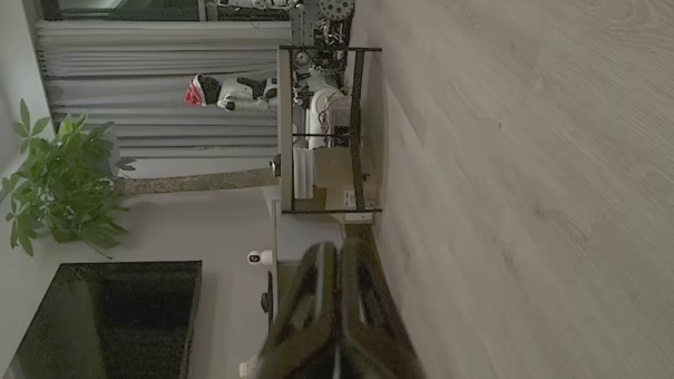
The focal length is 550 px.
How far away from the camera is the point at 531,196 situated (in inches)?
43.36

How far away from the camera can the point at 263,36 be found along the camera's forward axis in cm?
386.3

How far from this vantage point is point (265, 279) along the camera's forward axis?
113.45 inches

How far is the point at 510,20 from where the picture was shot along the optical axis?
3.788ft

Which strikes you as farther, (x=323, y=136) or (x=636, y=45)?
(x=323, y=136)

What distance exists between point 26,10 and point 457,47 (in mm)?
3542

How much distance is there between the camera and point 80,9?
13.557 ft

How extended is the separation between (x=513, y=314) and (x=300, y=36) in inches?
103.83

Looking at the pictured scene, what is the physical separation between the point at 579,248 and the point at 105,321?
2276 millimetres

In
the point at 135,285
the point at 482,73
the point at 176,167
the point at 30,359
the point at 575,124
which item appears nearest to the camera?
the point at 575,124

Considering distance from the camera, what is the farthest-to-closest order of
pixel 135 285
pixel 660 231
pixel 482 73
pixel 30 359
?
pixel 135 285, pixel 30 359, pixel 482 73, pixel 660 231

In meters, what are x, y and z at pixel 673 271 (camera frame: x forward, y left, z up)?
(0.710, -0.428, -0.105)

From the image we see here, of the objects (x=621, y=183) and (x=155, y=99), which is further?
(x=155, y=99)

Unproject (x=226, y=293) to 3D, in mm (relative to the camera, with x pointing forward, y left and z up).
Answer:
(2804, 552, -525)

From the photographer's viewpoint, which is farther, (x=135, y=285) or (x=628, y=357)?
(x=135, y=285)

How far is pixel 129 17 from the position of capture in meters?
4.113

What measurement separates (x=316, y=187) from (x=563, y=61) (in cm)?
181.6

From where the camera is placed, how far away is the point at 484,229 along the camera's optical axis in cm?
136.7

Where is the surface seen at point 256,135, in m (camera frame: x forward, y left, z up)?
(4.043, 0.585, 0.389)

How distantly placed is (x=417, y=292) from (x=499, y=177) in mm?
910

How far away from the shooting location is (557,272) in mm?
1015

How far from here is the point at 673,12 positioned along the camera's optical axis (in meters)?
0.683

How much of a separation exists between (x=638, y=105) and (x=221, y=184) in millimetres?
2690
